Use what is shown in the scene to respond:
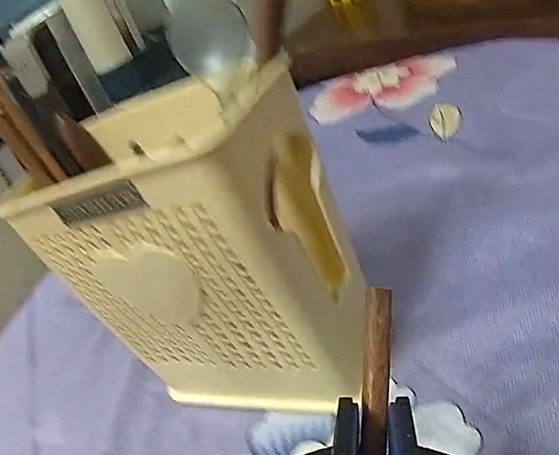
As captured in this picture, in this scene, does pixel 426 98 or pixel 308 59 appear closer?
pixel 426 98

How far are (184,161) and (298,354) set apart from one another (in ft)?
0.344

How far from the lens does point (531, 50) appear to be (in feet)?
1.497

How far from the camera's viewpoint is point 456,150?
36.8 cm

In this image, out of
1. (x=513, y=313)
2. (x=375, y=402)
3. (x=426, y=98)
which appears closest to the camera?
(x=375, y=402)

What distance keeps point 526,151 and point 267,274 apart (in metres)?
0.238

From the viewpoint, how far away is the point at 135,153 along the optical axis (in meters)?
0.260

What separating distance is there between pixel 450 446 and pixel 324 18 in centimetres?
87.4

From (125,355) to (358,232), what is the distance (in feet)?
0.607

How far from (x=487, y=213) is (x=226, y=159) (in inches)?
7.90

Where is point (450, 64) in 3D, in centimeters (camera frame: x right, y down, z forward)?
(17.1, -17.3, 49.9)

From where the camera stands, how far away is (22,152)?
0.239m

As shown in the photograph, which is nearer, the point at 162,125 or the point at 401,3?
the point at 162,125

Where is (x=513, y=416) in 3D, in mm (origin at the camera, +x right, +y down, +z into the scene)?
(98, 80, 193)

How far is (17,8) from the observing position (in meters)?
0.783

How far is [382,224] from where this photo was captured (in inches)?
13.32

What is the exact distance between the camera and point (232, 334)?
227 millimetres

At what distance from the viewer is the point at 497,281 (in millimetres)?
255

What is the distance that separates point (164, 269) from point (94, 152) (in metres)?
0.099

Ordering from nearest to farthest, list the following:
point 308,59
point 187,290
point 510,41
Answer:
point 187,290 < point 510,41 < point 308,59

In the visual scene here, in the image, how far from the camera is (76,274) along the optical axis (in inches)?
9.15

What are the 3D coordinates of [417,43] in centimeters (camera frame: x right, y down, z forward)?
(17.4, -24.6, 63.6)

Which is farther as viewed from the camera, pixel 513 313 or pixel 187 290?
pixel 513 313
